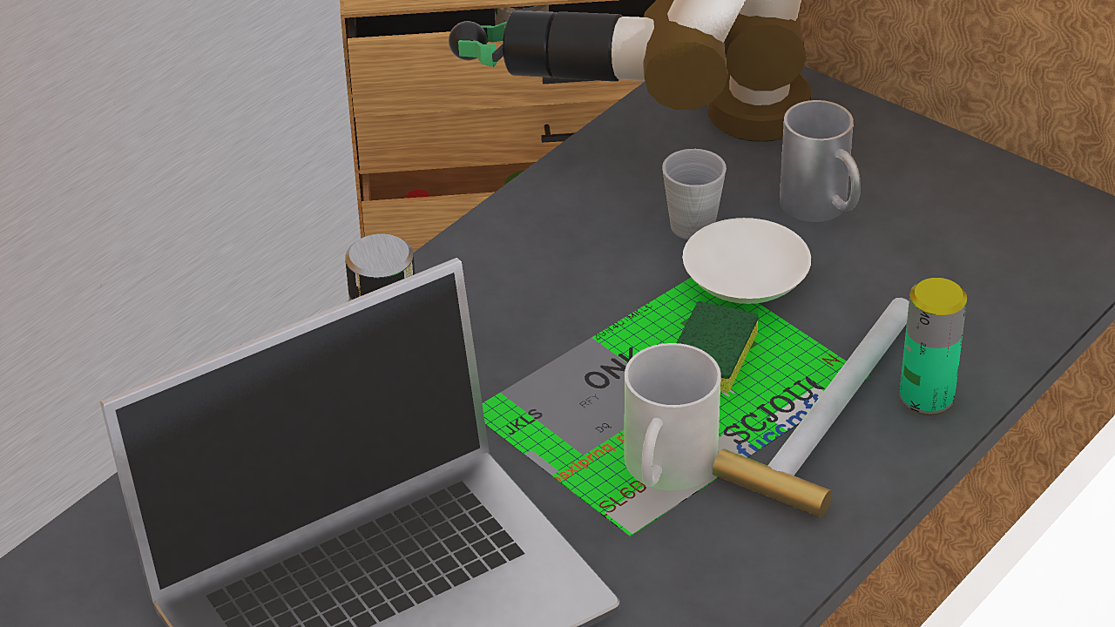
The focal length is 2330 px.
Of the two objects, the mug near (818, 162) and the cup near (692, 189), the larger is the mug.
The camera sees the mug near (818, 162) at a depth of 2.4m.
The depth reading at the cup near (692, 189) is 2.4m.
